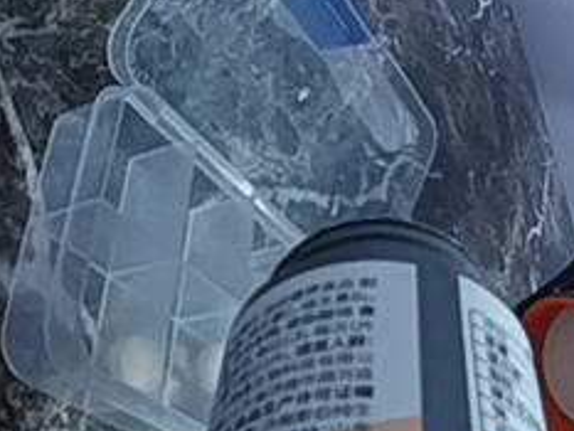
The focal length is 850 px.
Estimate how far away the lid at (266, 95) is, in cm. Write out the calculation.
Real size ≈ 5.7 cm
Opposite edges: (214, 153), (351, 4)
Size in the image = √((351 − 214)² + (153 − 4)²) = 202 px
Distance = focal length × real size / size in the image = 850 × 5.7 / 202 = 24.0 cm
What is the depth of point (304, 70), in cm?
29.6
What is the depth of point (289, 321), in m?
0.120
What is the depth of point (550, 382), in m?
0.265
